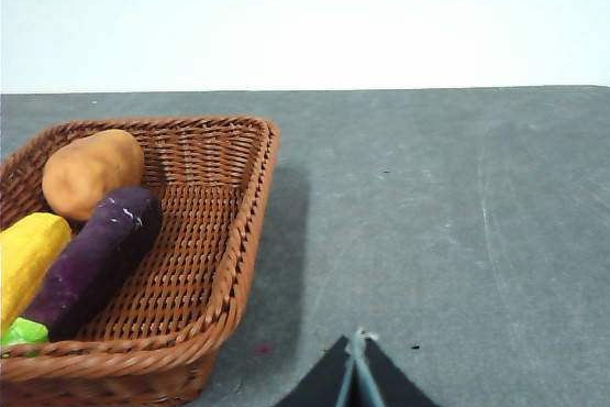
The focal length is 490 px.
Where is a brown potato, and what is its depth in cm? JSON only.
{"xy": [93, 173], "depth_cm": 33.9}
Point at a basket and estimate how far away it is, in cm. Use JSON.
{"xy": [237, 262], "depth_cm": 26.2}
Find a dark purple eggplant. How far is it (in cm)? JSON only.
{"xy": [93, 262], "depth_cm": 27.7}
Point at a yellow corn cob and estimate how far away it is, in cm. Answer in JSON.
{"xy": [25, 262], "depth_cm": 27.1}
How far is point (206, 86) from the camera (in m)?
0.685
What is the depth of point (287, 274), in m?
0.350
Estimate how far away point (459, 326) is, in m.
0.308
